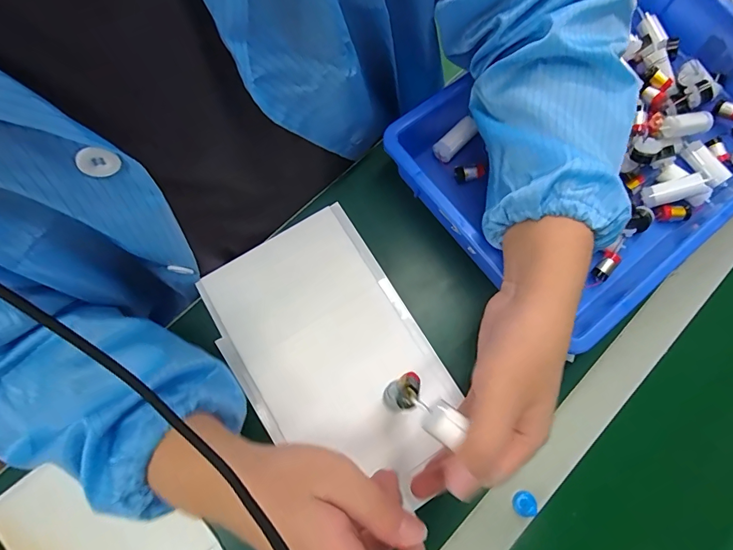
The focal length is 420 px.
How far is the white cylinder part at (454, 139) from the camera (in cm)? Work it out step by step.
Edges: (474, 120), (436, 158)
Real size ≈ 5.1 cm
Size in pixels = sqrt((474 - 436)^2 + (158 - 120)^2) = 54 px
Depth = focal length * real size / size in pixels = 420 * 5.1 / 54 = 39.7 cm
